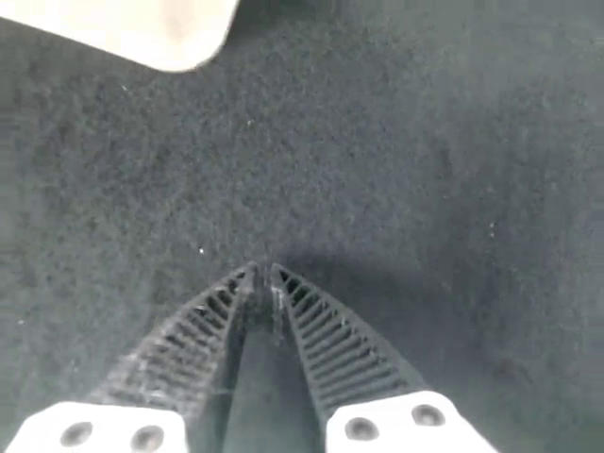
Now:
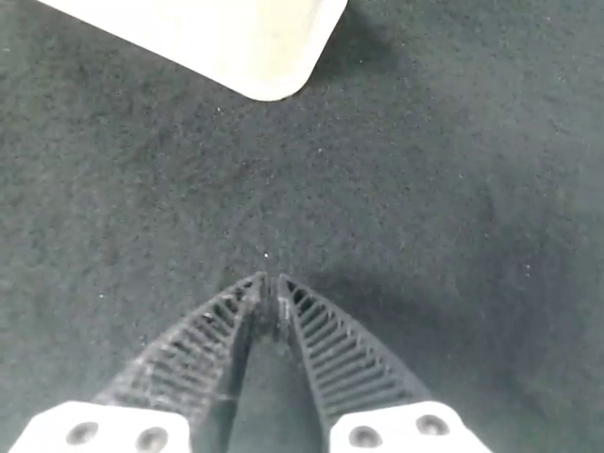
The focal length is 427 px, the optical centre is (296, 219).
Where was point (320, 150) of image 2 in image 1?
[249, 122]
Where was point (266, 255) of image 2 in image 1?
[202, 251]
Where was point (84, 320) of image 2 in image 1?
[0, 341]
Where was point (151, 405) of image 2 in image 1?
on the gripper
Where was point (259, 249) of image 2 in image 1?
[192, 246]
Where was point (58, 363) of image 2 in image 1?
out of view
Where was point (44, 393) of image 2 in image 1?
out of view
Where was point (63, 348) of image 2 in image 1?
out of view
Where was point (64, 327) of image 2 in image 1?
out of view
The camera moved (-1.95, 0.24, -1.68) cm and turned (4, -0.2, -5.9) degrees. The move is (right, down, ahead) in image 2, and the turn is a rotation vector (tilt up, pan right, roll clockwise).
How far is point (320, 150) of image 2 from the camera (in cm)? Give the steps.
Match in image 1: (249, 122)
Lens distortion: small
Without the rotation = (249, 122) rotated by (-4, 0.2, 5.9) degrees = (260, 149)
Disparity in x = 260 - 320 = -60 px
Pixels from centre = 260 - 296 = -36 px
Depth = (focal length * move right - pixels from centre * move ahead) / disparity = (427 * (-1.95) - (-36) * (-1.68)) / (-60) = (-832.65 - 60.48) / (-60) = -893.13 / (-60) = 14.9 cm
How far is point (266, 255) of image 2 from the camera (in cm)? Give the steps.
Match in image 1: (202, 251)
Lens distortion: small
Without the rotation = (202, 251) rotated by (-4, 0.2, 5.9) degrees = (199, 271)
Disparity in x = 199 - 266 = -67 px
Pixels from centre = 199 - 296 = -97 px
Depth = (focal length * move right - pixels from centre * move ahead) / disparity = (427 * (-1.95) - (-97) * (-1.68)) / (-67) = (-832.65 - 162.96) / (-67) = -995.61 / (-67) = 14.9 cm
